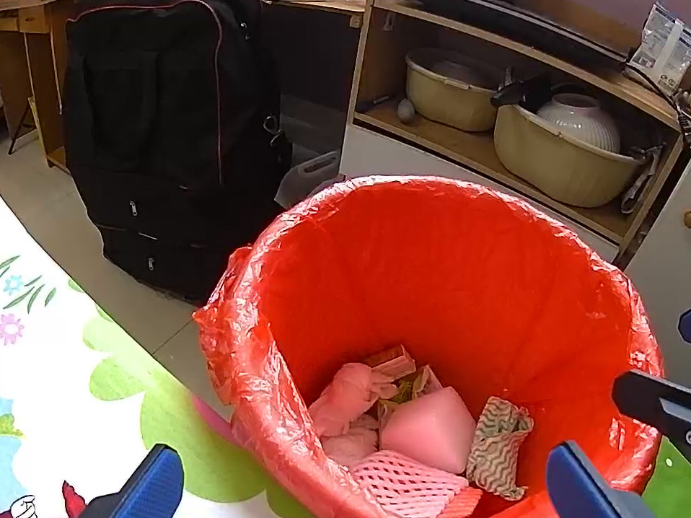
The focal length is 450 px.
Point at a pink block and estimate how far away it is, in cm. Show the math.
Location: (429, 427)
Edge pixels: (393, 412), (473, 437)
Size in the image = √((473 − 393)² + (437 − 412)²) = 84 px
Real size ≈ 7.3 cm
Depth = focal length × real size ÷ size in the image = 450 × 7.3 ÷ 84 = 39.1 cm
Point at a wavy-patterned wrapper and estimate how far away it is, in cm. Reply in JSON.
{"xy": [501, 444], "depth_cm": 33.8}
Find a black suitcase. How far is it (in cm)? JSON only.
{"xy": [172, 124], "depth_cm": 68.4}
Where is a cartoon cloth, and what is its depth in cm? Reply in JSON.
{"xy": [6, 355], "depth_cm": 21.0}
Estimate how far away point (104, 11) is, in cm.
54.1
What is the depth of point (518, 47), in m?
0.49
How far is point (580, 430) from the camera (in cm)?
27.9
